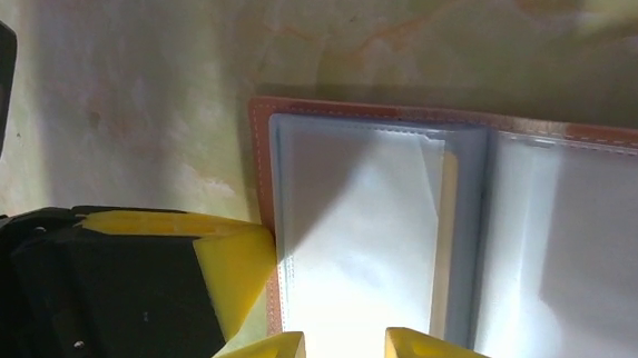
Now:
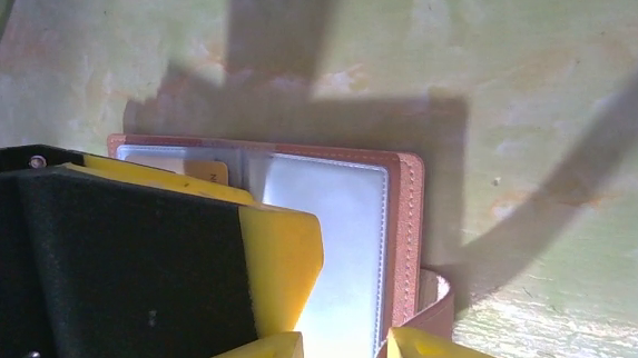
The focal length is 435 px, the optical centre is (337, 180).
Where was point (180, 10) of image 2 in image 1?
out of view
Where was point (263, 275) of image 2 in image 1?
moved
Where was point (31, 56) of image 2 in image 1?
out of view
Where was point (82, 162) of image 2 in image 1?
moved
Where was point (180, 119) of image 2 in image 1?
[405, 83]
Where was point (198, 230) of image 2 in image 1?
moved
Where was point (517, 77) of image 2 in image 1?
out of view
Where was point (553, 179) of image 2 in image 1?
out of view
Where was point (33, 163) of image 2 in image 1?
moved
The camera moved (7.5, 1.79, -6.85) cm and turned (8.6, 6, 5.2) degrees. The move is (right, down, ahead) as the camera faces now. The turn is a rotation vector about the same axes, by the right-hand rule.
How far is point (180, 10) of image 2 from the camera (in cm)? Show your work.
In image 1: out of view, so can't triangulate
Depth by eye: about 18.5 cm
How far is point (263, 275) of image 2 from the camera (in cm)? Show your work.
In image 1: it moved, so can't triangulate
Depth by eye: about 8.6 cm
